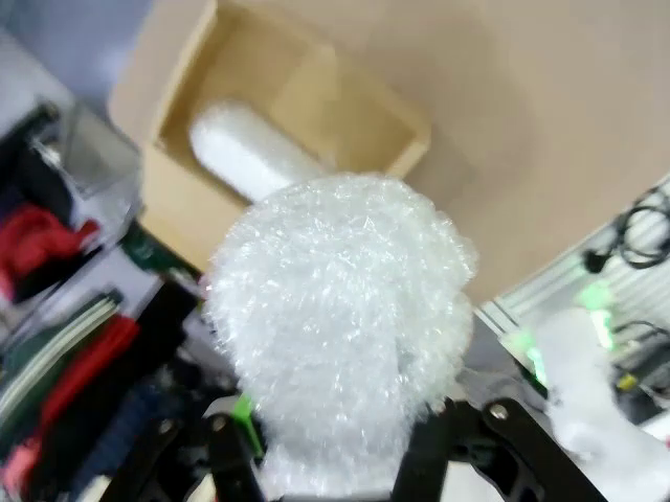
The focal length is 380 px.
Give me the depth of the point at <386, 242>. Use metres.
Depth: 0.099 m.

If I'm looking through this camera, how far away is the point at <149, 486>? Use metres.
The depth is 0.075 m.

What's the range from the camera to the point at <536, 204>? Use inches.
Roughly 15.8 in from the viewpoint.

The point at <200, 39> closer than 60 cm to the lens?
yes

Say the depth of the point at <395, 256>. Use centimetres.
Around 9.9 cm.

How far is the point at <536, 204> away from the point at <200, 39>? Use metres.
Straight line: 0.400 m.

